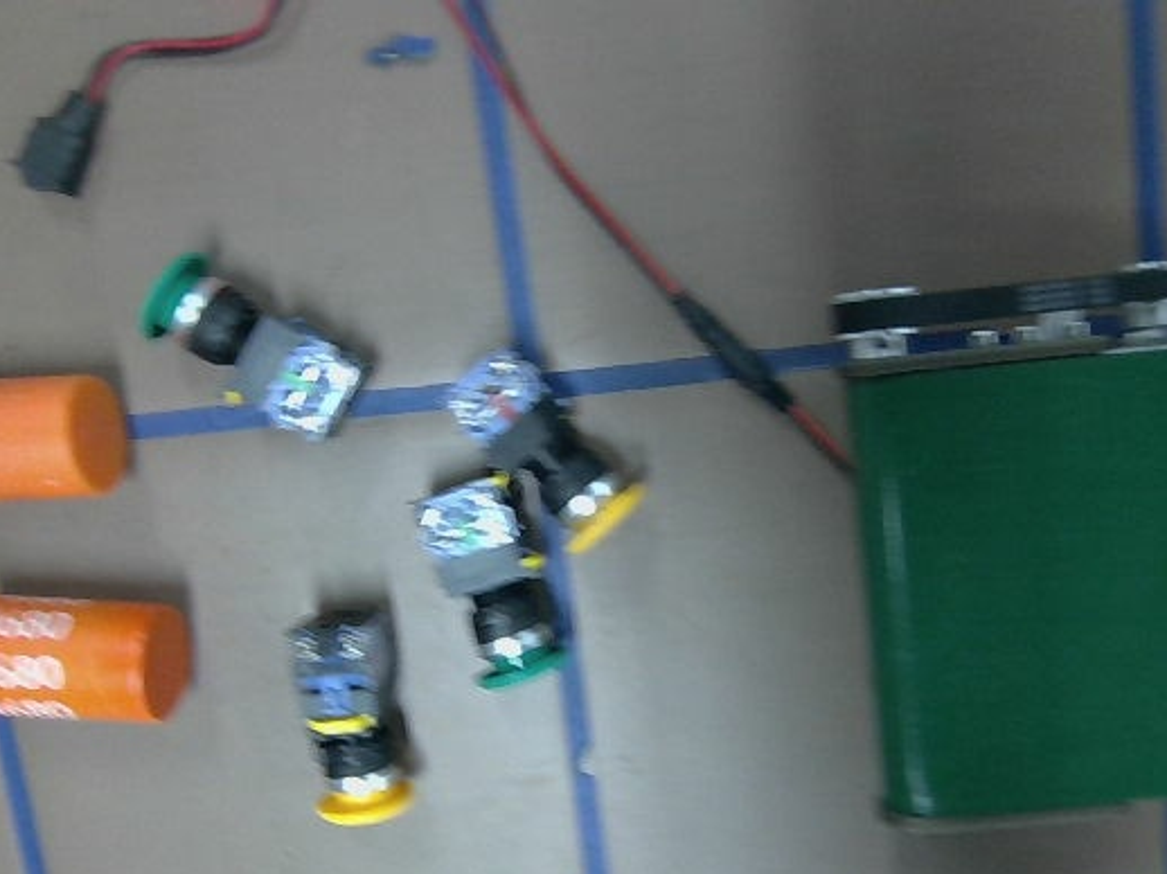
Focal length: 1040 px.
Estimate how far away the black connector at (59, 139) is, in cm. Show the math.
True size ≈ 3.5 cm
Endpoints: (44, 190), (74, 93)
Apparent size = sqrt((74 - 44)^2 + (190 - 93)^2) = 102 px
Depth = focal length * true size / apparent size = 1040 * 3.5 / 102 = 35.7 cm
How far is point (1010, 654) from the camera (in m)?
0.360
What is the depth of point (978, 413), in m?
0.352
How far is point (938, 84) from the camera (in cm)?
35.3
